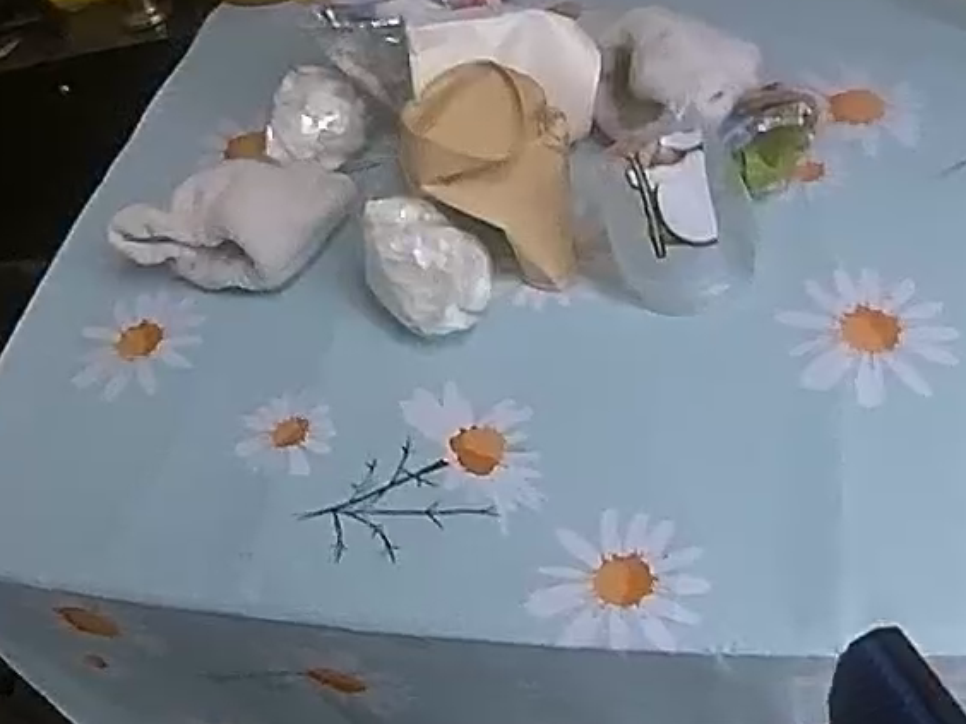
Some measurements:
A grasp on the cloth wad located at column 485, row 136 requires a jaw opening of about 7.4 centimetres.
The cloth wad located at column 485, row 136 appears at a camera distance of 38.2 centimetres.
